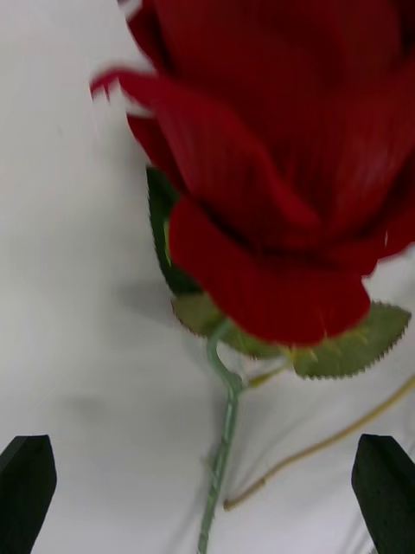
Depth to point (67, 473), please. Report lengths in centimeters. Depth: 16.1 cm.
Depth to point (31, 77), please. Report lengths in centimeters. Depth: 9.8 cm.
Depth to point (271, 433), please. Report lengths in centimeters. Depth: 18.2 cm.
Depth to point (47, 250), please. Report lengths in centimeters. Depth: 11.8 cm.
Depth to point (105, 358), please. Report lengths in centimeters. Depth: 14.0 cm.
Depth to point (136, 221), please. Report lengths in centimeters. Depth: 12.1 cm.
